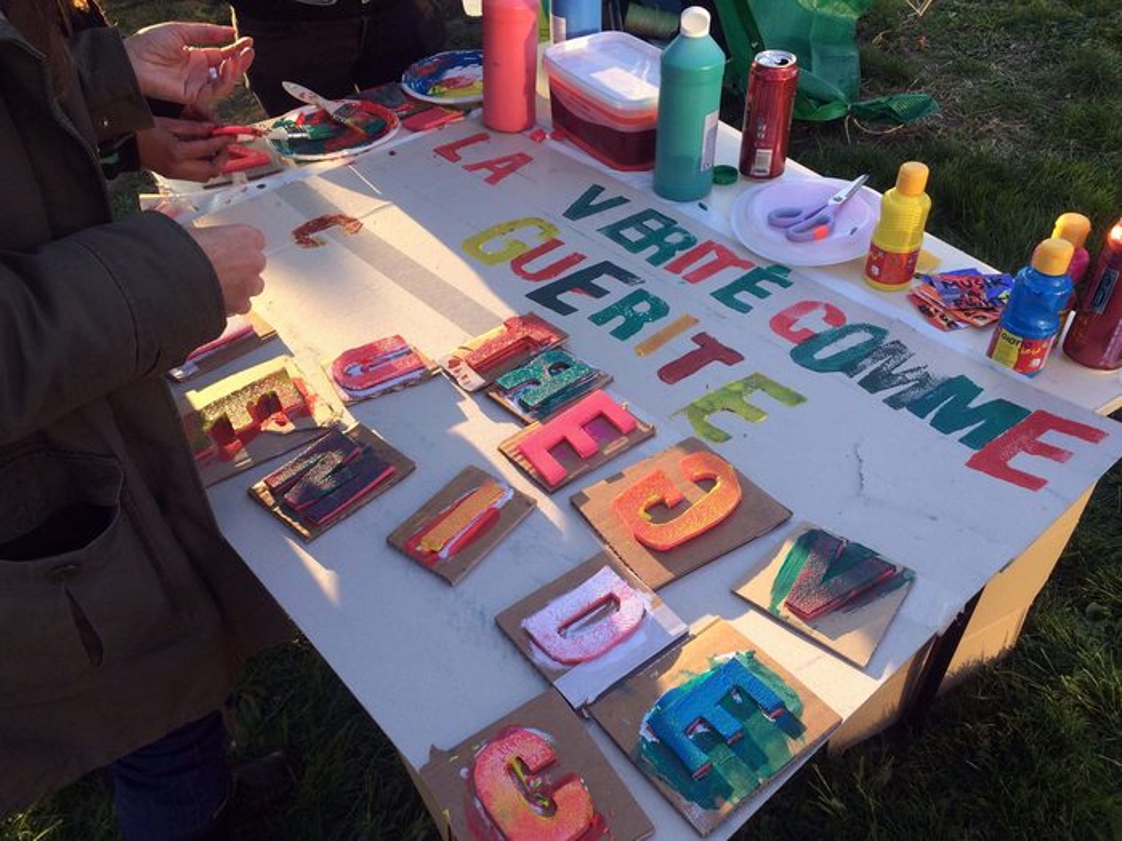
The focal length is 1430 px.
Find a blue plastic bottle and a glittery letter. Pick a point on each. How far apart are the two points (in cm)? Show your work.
Blue plastic bottle: at (688, 111), depth ≈ 148.1 cm
Glittery letter: at (709, 712), depth ≈ 105.4 cm
Difference in the image plane ≈ 53.7 cm
Depth difference = 148.1 - 105.4 = 42.7 cm
Distance = sqrt(difference in the image plane^2 + depth difference^2) = sqrt(53.7^2 + 42.7^2) = 68.6 cm
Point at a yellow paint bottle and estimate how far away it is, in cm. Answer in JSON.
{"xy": [900, 231], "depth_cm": 138.3}
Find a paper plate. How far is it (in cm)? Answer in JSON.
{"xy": [802, 196], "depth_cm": 155.3}
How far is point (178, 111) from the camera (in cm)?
147.8
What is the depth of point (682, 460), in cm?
123.4
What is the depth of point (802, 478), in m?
1.227
